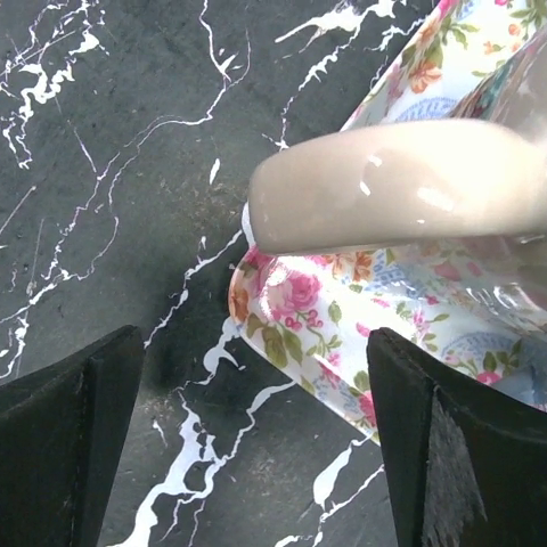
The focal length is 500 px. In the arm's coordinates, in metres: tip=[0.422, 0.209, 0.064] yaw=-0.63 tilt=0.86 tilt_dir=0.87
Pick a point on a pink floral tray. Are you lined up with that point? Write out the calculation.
Pink floral tray: at (311, 302)
Spot straight below the gripper: (248, 326)
Error right in the image ≈ 0.026 m
Error up in the image ≈ 0.007 m
Image right, in the arm's axes = (cos(yaw), sin(yaw)) = (cos(-0.63), sin(-0.63)) = (0.808, -0.589)
Image up, in the arm's axes = (-sin(yaw), cos(yaw)) = (0.589, 0.808)
Move = error right * image right + error up * image up = 0.026 * (0.808, -0.589) + 0.007 * (0.589, 0.808) = (0.025, -0.010) m
Target = tip + move = (0.422, 0.209) + (0.025, -0.010) = (0.447, 0.199) m
Distance to move = sqrt(0.025^2 + (-0.010)^2) = 0.027 m
Lined up (within 0.02 m)? 0.027 >= 0.02, so no
